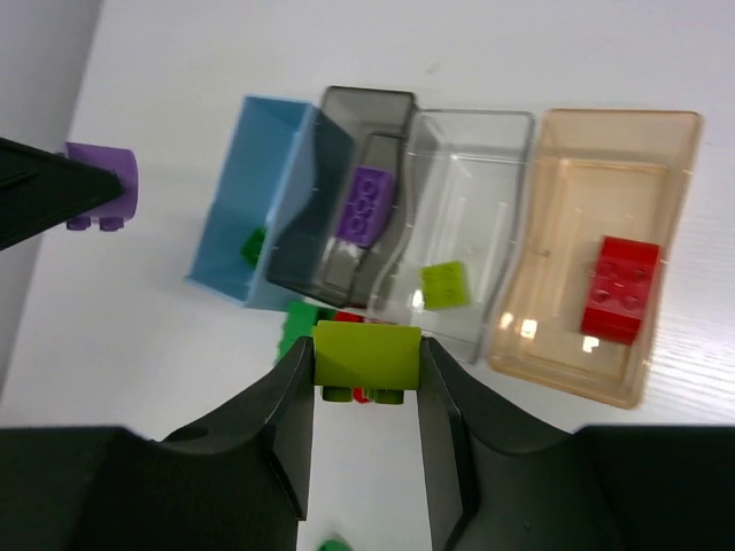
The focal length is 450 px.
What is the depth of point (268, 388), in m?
0.10
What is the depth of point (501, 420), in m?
0.08
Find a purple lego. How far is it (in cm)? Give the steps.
Position in the image: (369, 206)
Endpoints: (356, 244), (379, 170)
Span in pixels = sqrt((379 - 356)^2 + (244 - 170)^2) = 77 px
Actual span: about 6.3 cm
Depth = focal length * actual span / span in pixels = 450 * 6.3 / 77 = 36.8 cm
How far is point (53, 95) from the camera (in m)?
0.69
